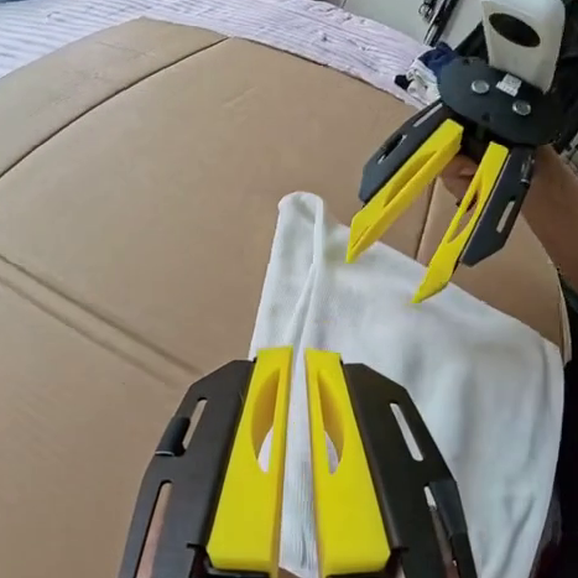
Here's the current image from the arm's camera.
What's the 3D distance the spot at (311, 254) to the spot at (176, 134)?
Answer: 331 mm
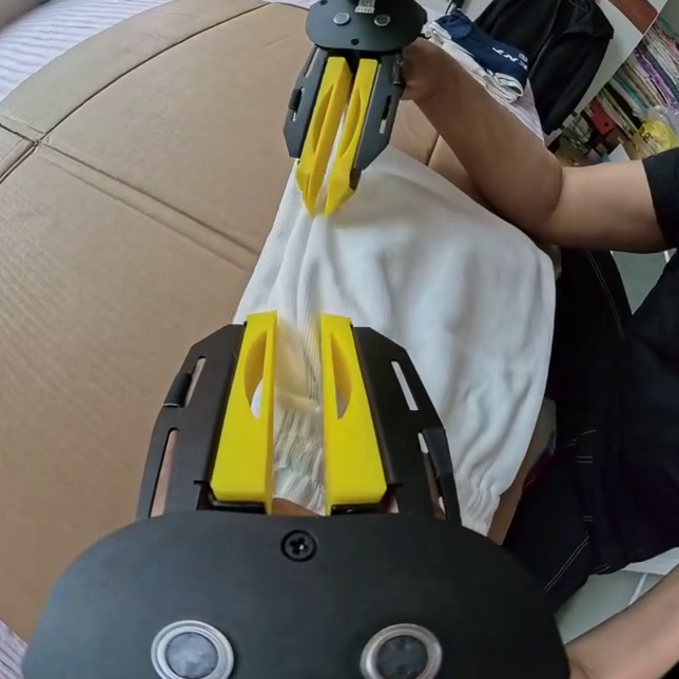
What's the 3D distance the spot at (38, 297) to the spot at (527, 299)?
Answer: 630 mm
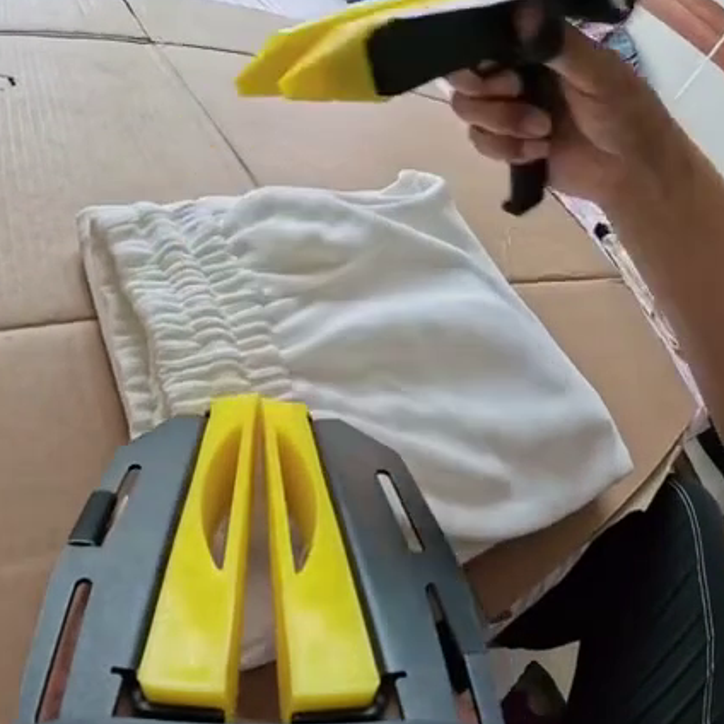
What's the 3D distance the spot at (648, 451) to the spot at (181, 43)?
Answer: 976 mm
